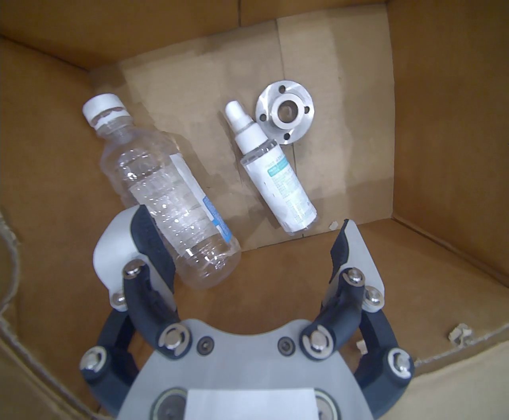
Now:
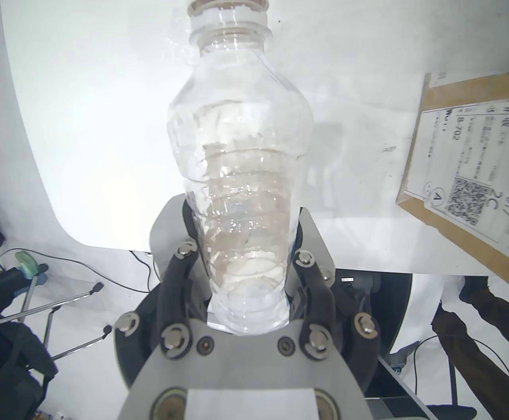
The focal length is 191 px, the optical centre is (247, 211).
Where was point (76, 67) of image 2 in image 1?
out of view
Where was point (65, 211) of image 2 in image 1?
out of view
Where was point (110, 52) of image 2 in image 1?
out of view
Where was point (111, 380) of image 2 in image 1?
out of view
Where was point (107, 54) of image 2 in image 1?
out of view
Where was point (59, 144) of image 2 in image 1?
out of view
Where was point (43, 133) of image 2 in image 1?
out of view
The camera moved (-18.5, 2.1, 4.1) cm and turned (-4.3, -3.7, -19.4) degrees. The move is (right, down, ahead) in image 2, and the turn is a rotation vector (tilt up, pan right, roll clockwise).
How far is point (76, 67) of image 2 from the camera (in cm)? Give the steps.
In image 1: out of view, so can't triangulate
Depth ≈ 18.3 cm
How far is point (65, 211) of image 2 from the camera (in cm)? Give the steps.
In image 1: out of view, so can't triangulate
Depth ≈ 26.4 cm
